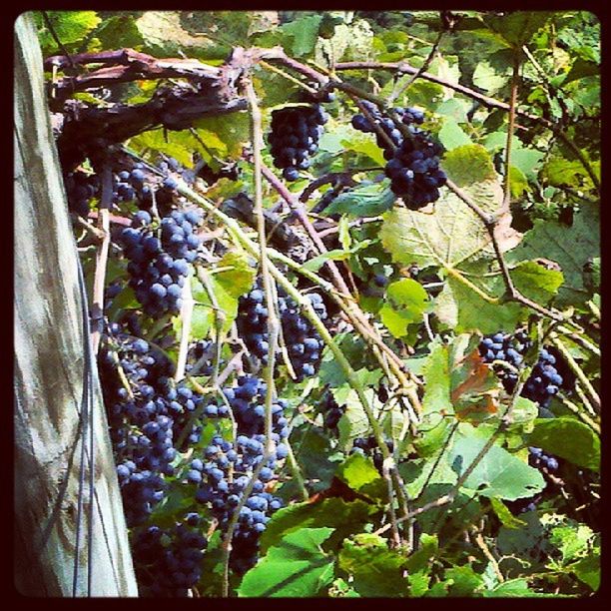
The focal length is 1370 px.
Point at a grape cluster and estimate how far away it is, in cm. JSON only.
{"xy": [137, 419], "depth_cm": 148.7}
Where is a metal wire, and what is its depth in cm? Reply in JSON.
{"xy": [84, 432], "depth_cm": 133.9}
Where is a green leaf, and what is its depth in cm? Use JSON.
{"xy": [459, 252], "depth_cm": 159.0}
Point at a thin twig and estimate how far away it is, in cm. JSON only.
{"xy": [271, 334], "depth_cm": 137.1}
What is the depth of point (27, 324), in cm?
125.8
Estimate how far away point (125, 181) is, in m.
1.52
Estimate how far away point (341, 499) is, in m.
1.48
